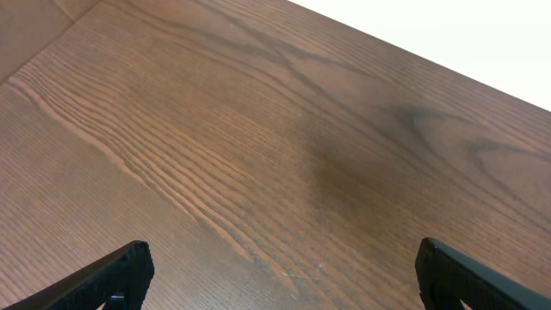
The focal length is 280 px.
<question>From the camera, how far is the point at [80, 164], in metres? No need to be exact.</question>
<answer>0.36 m.</answer>
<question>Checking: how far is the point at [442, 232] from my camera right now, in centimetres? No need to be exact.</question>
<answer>30 cm.</answer>
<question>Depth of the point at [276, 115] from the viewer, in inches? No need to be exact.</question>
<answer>14 in.</answer>
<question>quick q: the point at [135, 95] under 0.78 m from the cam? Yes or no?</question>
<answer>Yes.</answer>
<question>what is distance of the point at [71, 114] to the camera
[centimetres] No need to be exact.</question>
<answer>38 cm.</answer>
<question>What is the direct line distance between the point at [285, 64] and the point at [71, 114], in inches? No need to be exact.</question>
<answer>12 in.</answer>
